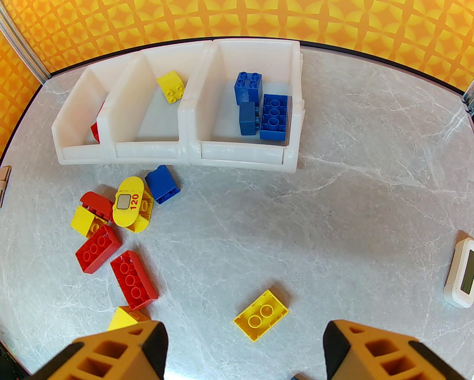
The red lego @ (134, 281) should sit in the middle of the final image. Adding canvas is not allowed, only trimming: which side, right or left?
right

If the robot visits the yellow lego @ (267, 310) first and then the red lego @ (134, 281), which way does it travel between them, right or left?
left

